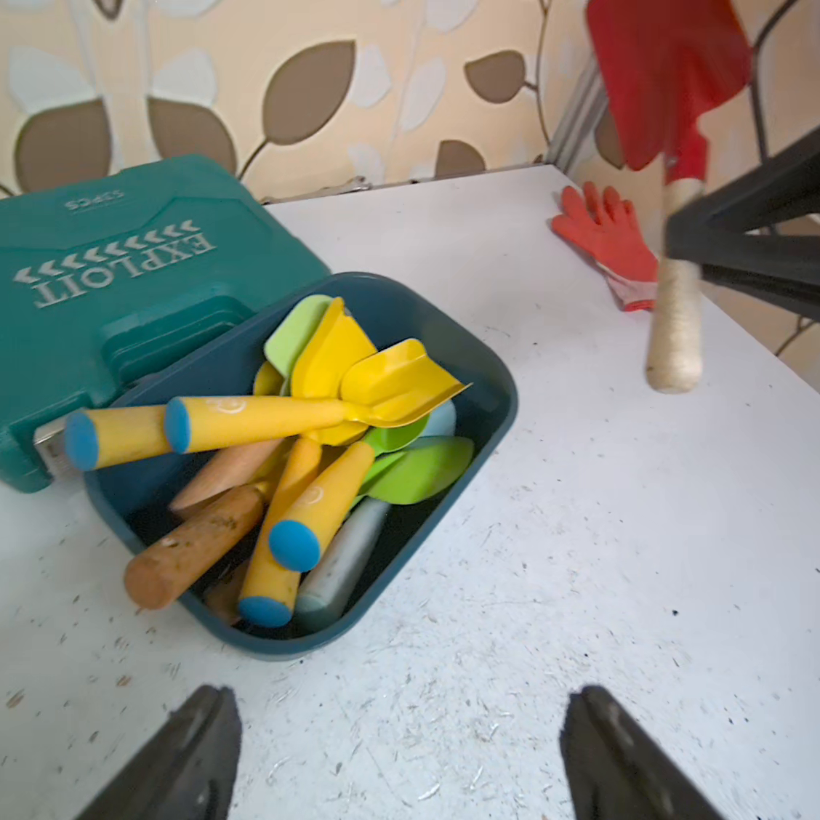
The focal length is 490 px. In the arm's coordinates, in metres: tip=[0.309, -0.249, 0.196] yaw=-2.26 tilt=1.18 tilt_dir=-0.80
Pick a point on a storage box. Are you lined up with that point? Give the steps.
Storage box: at (396, 560)
Spot straight below the gripper: (307, 807)
Offset right in the image ~ 0.025 m
Offset up in the image ~ 0.087 m
Image right, in the arm's axes = (cos(yaw), sin(yaw)) = (cos(-2.26), sin(-2.26)) = (-0.636, -0.772)
Image up, in the arm's axes = (-sin(yaw), cos(yaw)) = (0.772, -0.636)
Move = offset right * image right + offset up * image up = 0.025 * (-0.636, -0.772) + 0.087 * (0.772, -0.636) = (0.051, -0.075) m
New position = tip + move = (0.309, -0.249) + (0.051, -0.075) = (0.360, -0.324) m
Length of the move = sqrt(0.051**2 + (-0.075)**2) = 0.091 m
Lined up (within 0.02 m)? 0.091 >= 0.02, so no
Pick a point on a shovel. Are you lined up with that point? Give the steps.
Shovel: at (670, 75)
Spot straight below the gripper: (307, 807)
Offset right in the image ~ 0.108 m
Offset up in the image ~ 0.231 m
Image right, in the arm's axes = (cos(yaw), sin(yaw)) = (cos(-2.26), sin(-2.26)) = (-0.636, -0.772)
Image up, in the arm's axes = (-sin(yaw), cos(yaw)) = (0.772, -0.636)
Move = offset right * image right + offset up * image up = 0.108 * (-0.636, -0.772) + 0.231 * (0.772, -0.636) = (0.110, -0.230) m
New position = tip + move = (0.309, -0.249) + (0.110, -0.230) = (0.419, -0.479) m
Length of the move = sqrt(0.110**2 + (-0.230)**2) = 0.255 m
Lined up (within 0.02 m)? 0.255 >= 0.02, so no
